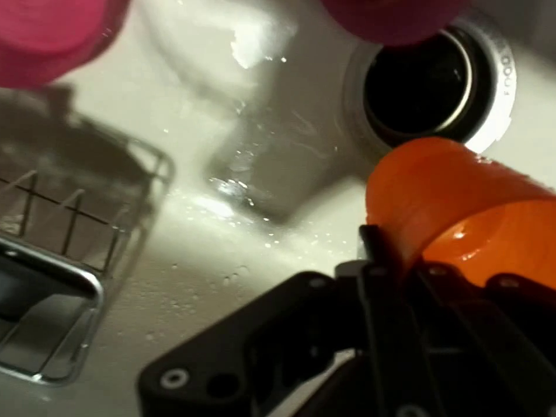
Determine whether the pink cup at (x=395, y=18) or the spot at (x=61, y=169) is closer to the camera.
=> pink cup at (x=395, y=18)
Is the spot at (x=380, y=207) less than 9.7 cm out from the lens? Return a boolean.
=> False
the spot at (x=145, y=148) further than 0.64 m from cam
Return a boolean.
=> False
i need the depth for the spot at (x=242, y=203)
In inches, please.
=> 12
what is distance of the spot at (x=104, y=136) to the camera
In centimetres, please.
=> 30
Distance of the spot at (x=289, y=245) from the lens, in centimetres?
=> 33
